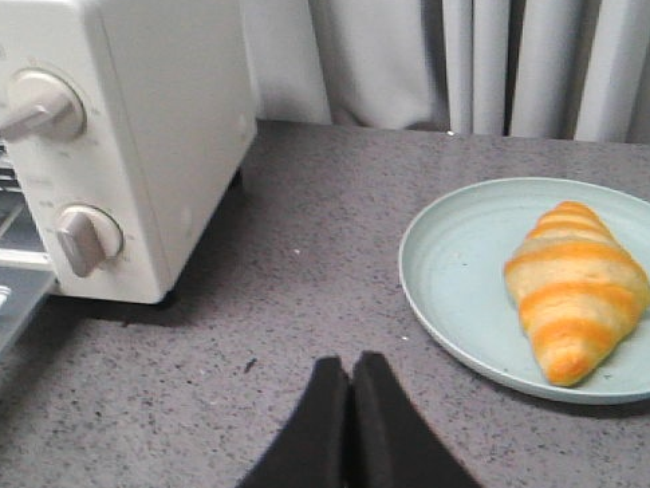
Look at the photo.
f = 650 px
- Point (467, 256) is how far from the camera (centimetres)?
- 45.1 centimetres, roughly.
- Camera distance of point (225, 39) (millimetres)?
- It's 454 millimetres away.
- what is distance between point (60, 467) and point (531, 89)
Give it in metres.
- Straight line: 0.455 metres.
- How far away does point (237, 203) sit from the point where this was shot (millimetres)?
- 524 millimetres, roughly.
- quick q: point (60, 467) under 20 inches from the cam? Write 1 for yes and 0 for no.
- 1
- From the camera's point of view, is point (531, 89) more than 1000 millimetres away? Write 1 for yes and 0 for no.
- 0
